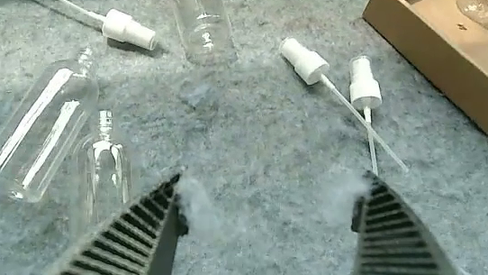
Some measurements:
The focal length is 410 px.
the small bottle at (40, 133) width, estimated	43 mm
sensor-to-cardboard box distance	336 mm
